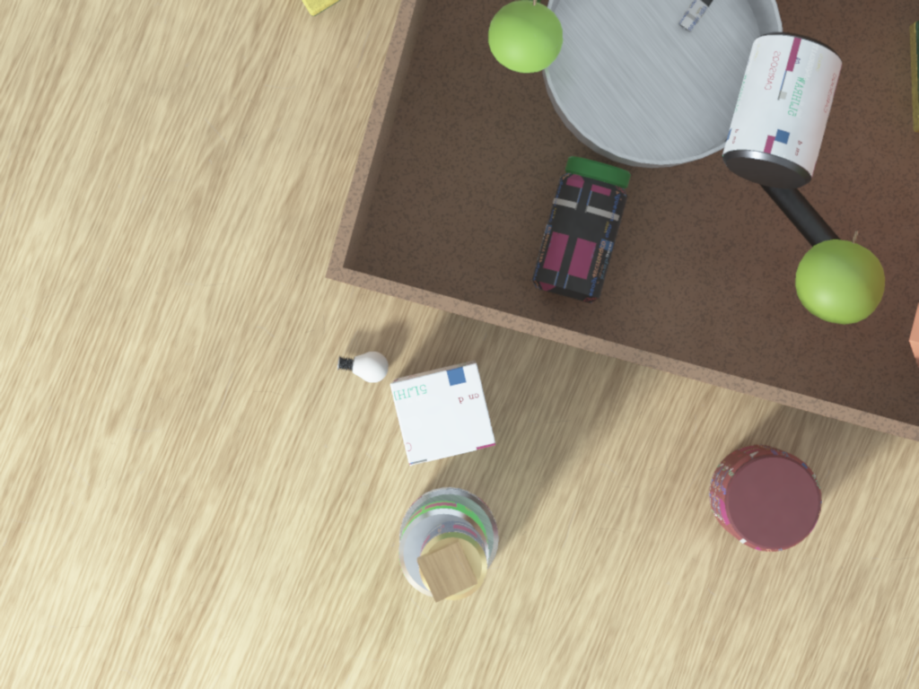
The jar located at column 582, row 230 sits 8 ft from the camera.
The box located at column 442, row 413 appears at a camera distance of 8 ft.
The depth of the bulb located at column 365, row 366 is 8 ft.
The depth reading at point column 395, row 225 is 8 ft.
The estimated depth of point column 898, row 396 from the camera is 8 ft.
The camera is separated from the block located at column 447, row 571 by 7 ft.
